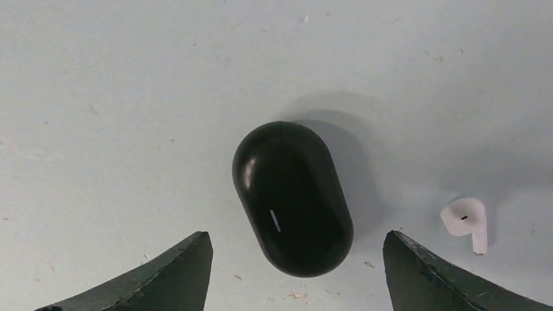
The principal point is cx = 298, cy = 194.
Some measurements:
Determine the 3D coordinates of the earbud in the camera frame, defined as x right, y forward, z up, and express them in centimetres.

(7.0, 16.4, -0.9)

